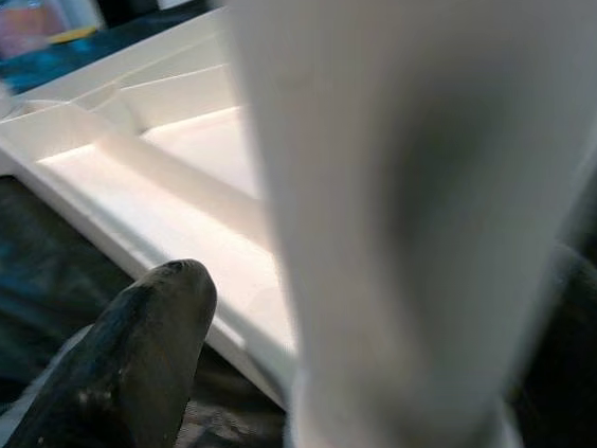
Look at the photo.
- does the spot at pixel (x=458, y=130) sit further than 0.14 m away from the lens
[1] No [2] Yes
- 1
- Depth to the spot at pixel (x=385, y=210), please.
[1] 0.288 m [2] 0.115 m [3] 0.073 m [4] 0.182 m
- 3
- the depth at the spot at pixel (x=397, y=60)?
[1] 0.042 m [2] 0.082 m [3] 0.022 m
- 2
